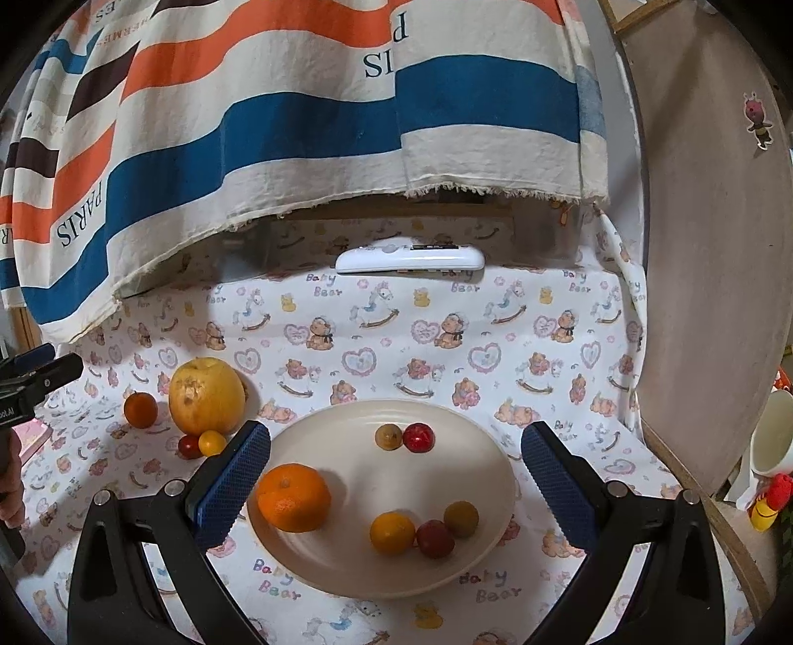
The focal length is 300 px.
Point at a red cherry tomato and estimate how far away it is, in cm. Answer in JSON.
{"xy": [417, 437], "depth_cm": 24.8}
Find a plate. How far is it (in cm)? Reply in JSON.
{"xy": [370, 480], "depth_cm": 22.0}
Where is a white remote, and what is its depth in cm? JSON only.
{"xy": [392, 256], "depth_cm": 27.4}
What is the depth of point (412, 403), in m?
0.28
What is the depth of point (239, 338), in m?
0.31
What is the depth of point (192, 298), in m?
0.29
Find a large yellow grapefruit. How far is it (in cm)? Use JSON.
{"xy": [204, 393], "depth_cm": 24.6}
